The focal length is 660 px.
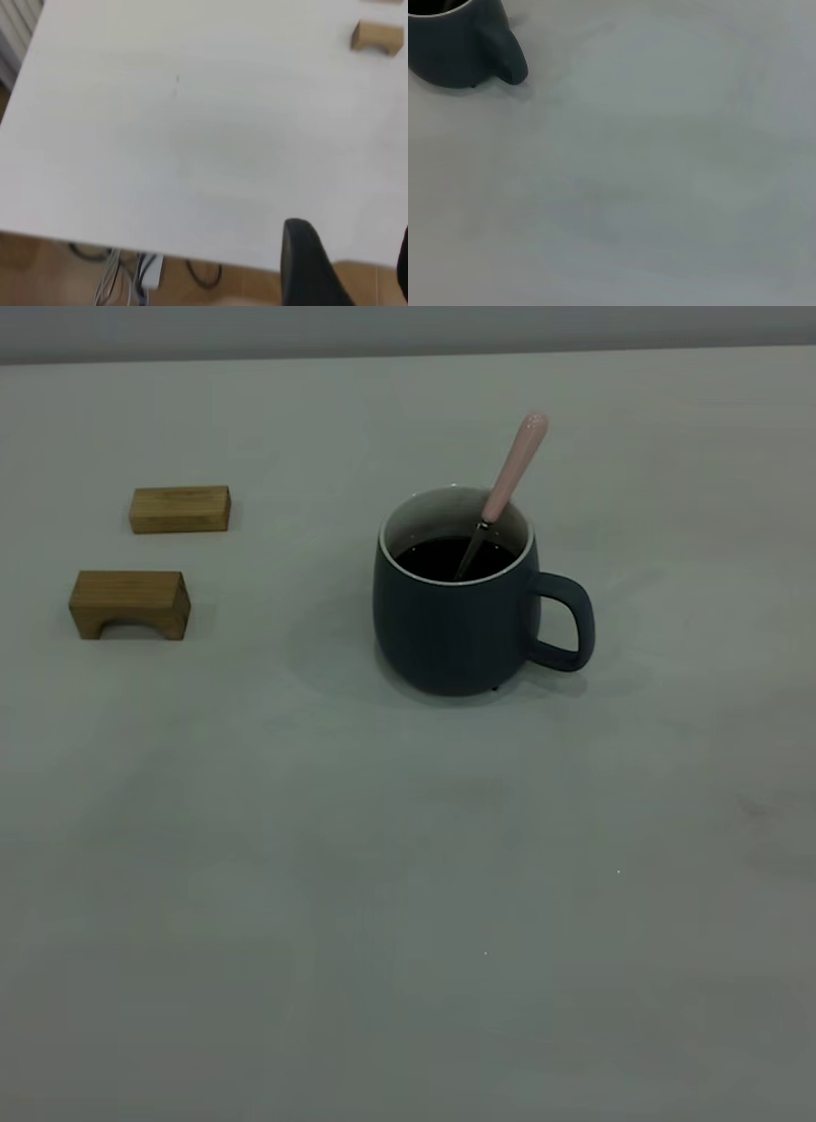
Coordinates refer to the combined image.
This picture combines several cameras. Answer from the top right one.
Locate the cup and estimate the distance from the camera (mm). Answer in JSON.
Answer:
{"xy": [445, 43], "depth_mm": 532}

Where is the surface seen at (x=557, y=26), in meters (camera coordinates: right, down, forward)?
(-0.051, -0.119, 0.632)

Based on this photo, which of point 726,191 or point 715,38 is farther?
point 715,38

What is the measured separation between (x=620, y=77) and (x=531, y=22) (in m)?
0.107

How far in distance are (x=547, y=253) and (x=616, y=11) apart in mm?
258

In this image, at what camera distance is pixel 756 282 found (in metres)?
0.489

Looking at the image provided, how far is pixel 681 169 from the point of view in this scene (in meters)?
0.544

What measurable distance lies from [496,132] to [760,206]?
229mm

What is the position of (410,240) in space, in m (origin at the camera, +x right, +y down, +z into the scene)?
(-0.154, 0.067, 0.516)

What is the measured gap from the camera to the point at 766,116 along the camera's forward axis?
0.572m

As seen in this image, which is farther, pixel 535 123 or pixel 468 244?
pixel 535 123

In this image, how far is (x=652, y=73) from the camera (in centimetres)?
60.0

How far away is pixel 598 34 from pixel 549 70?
62mm

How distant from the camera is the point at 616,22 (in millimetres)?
634

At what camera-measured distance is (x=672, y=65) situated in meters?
0.605

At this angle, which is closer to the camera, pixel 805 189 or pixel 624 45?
pixel 805 189

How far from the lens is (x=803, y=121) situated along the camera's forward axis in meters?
0.568

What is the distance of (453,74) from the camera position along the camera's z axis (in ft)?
1.854
